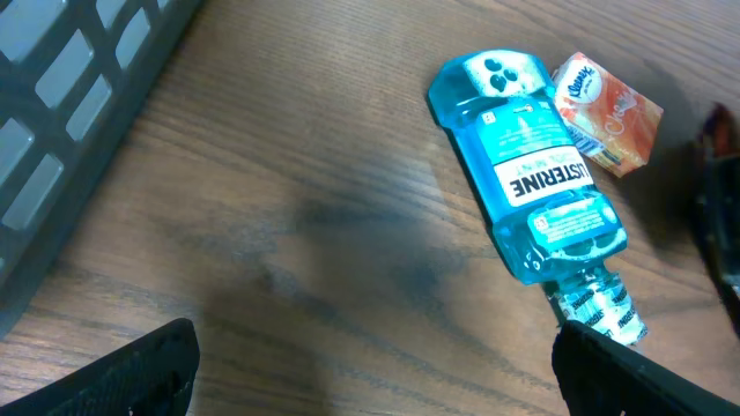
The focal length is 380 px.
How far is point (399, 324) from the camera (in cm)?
18.9
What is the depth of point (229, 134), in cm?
20.4
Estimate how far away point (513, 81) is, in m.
0.212
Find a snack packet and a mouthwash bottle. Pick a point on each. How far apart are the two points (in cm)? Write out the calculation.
Snack packet: at (609, 114), depth ≈ 23.6 cm
Mouthwash bottle: at (556, 230), depth ≈ 18.6 cm
Difference across the image ≈ 9.2 cm
Depth difference = 23.6 - 18.6 = 5.0 cm
Straight-line distance = √(difference across the image² + depth difference²) = √(9.2² + 5.0²) = 10.5 cm
